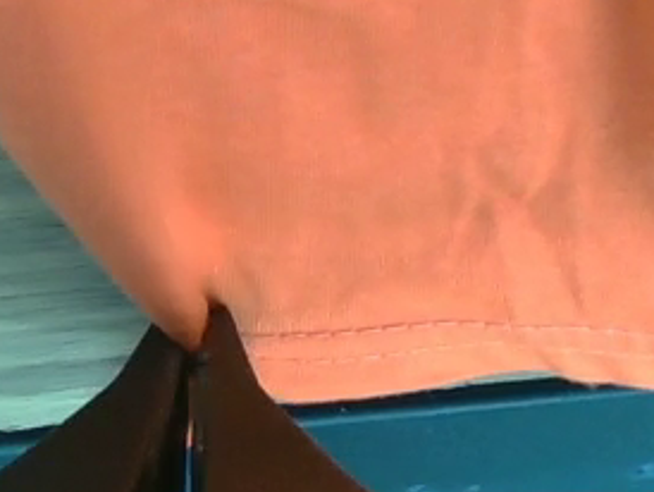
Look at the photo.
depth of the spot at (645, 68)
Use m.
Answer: 0.114 metres, roughly.
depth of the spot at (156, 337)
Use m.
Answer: 0.125 metres, roughly.
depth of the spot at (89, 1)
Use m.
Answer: 0.095 metres, roughly.
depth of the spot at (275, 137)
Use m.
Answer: 0.116 metres, roughly.
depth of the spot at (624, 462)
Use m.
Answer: 0.242 metres, roughly.
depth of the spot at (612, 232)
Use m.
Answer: 0.138 metres, roughly.
